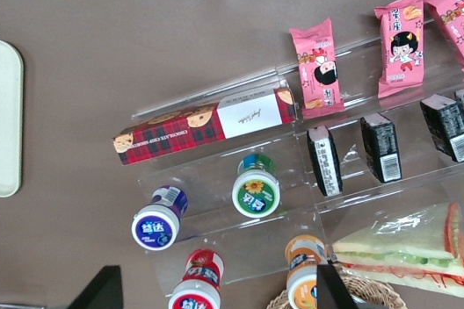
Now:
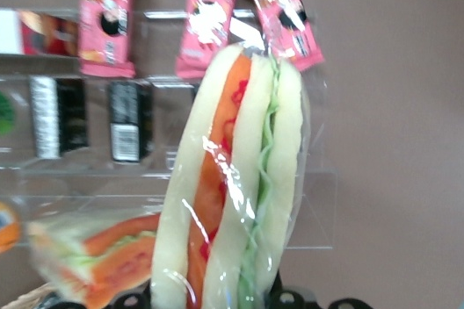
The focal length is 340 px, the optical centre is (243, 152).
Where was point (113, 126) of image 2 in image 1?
[381, 159]
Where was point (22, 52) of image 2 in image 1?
[283, 122]
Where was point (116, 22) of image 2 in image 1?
[329, 72]
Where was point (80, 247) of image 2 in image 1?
[444, 253]
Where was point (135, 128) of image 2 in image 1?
[395, 155]
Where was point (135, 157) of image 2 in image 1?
[398, 176]
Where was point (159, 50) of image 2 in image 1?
[345, 77]
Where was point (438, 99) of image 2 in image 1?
out of view
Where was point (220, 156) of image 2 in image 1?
out of view
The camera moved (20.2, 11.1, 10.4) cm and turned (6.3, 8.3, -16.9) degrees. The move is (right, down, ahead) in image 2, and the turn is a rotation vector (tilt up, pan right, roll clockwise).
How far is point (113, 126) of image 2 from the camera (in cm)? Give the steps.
Same point in image 1: (381, 159)
Lens distortion: small
With the camera's turn undone = (381, 159) rotated by (-6.3, -8.3, 16.9) degrees = (316, 227)
Disparity in x = 316 − 113 = 203 px
Pixels from centre = 316 − 243 = 73 px
Depth = (focal length × move right − pixels from centre × move ahead) ÷ disparity = (340 × 20.2 − 73 × 10.4) ÷ 203 = (6868 − 759.2) ÷ 203 = 6108.8 ÷ 203 = 30.1 cm
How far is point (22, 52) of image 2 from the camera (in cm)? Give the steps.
Same point in image 1: (283, 122)
Lens distortion: small
With the camera's turn undone = (283, 122) rotated by (-6.3, -8.3, 16.9) degrees = (236, 165)
Disparity in x = 236 − 22 = 214 px
Pixels from centre = 236 − 243 = -7 px
Depth = (focal length × move right − pixels from centre × move ahead) ÷ disparity = (340 × 20.2 − (-7) × 10.4) ÷ 214 = (6868 − (-72.8)) ÷ 214 = 6940.8 ÷ 214 = 32.4 cm
